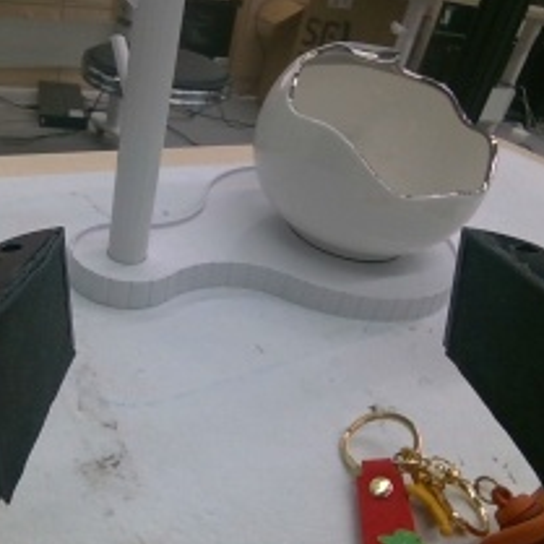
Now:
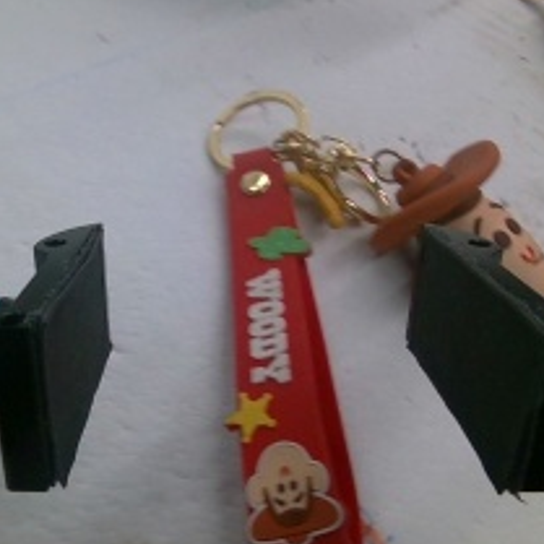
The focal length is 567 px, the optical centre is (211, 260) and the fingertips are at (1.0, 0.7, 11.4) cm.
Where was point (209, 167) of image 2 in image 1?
[341, 466]
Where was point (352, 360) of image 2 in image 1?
out of view
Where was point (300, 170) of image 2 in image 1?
[416, 481]
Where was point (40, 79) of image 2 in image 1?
[217, 377]
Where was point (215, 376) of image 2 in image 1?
out of view
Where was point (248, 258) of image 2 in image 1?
out of view
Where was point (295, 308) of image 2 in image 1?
out of view
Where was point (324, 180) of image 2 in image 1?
[434, 492]
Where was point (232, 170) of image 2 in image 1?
[362, 473]
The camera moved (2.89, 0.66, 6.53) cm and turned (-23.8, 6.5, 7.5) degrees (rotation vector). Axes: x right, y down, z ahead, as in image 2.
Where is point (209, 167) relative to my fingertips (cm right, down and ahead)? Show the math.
Same point in image 1: (341, 466)
Lens distortion: small
Corrected for the turn = (341, 466) rotated by (23.8, -6.5, -7.5) degrees = (278, 208)
Disparity in x = 278 − 209 = 69 px
Pixels from centre = 278 − 211 = 67 px
Depth = (focal length × move right − pixels from centre × move ahead) ÷ disparity = (567 × 2.89 − 67 × 6.53) ÷ 69 = (1638.63 − 437.51) ÷ 69 = 1201.12 ÷ 69 = 17.4 cm
Right of the camera = (x − centre x) × depth ÷ focal length = (209 − 211) × 17.4 ÷ 567 = -0.1 cm
Down from the camera = (y − centre y) × depth ÷ focal length = (167 − 260) × 17.4 ÷ 567 = -2.9 cm
Offset = (right, down, depth) − fingertips = (-0.1, -2.9, 17.4) − (1.0, 0.7, 11.4) = (-1.1, -3.6, 6.0) cm
Would the fingertips close on that exact spot? no
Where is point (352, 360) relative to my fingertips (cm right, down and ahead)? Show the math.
Same point in image 1: out of view, so can't triangulate
Depth by eye ≈ 13.9 cm
Right of the camera = (x − centre x) × depth ÷ focal length = (352 − 211) × 13.9 ÷ 567 = 3.5 cm
Down from the camera = (y − centre y) × depth ÷ focal length = (360 − 260) × 13.9 ÷ 567 = 2.5 cm
Offset = (right, down, depth) − fingertips = (3.5, 2.5, 13.9) − (1.0, 0.7, 11.4) = (2.5, 1.8, 2.5) cm
Would the fingertips close on that exact spot? no
